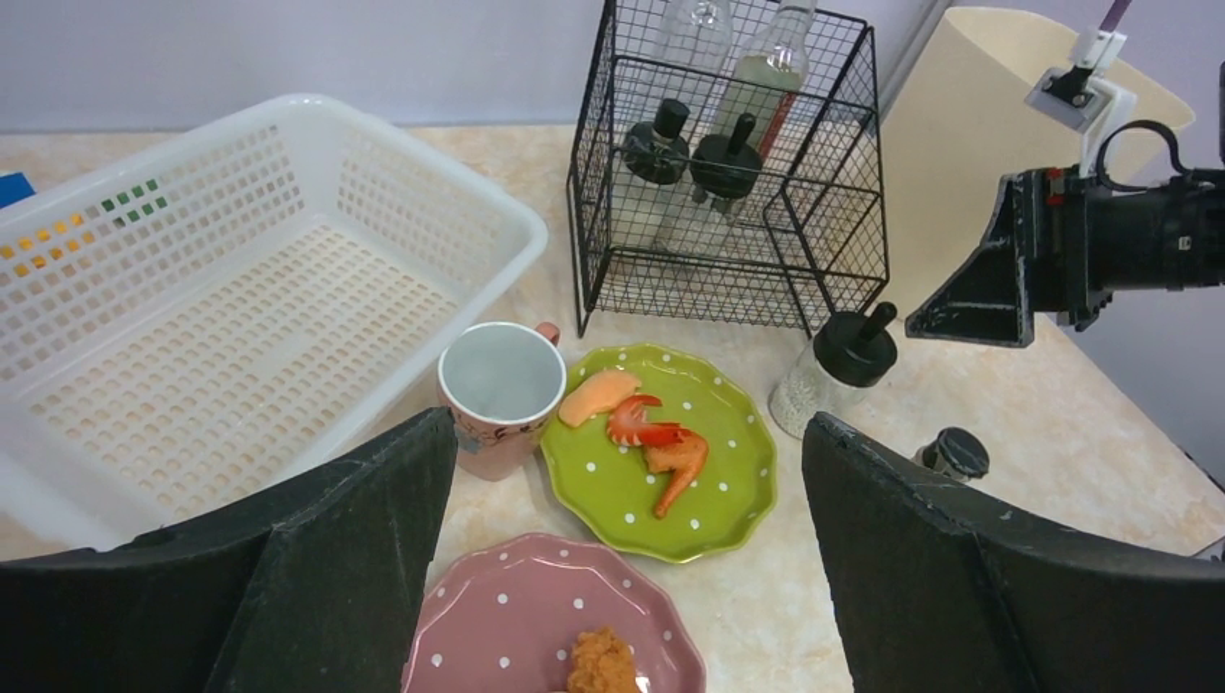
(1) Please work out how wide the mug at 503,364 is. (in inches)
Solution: It measures about 2.9 in.
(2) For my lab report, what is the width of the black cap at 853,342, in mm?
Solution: My estimate is 63 mm.
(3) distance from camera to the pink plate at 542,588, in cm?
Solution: The camera is 41.4 cm from the pink plate at 542,588.
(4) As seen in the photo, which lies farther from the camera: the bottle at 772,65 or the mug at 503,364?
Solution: My answer is the bottle.
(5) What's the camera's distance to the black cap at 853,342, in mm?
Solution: 489 mm or so.
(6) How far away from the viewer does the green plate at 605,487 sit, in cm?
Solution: Depth: 47.3 cm.
